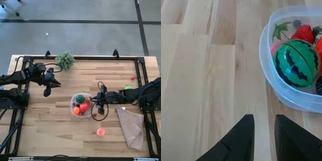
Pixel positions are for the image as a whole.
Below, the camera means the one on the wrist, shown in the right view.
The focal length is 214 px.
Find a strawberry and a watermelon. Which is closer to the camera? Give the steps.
Strawberry: pixel (303, 33), depth ≈ 29.4 cm
Watermelon: pixel (295, 62), depth ≈ 23.8 cm
Comparison: 23.8 < 29.4
Answer: watermelon
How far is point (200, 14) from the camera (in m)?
0.372
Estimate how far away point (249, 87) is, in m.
0.291
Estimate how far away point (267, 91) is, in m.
0.289
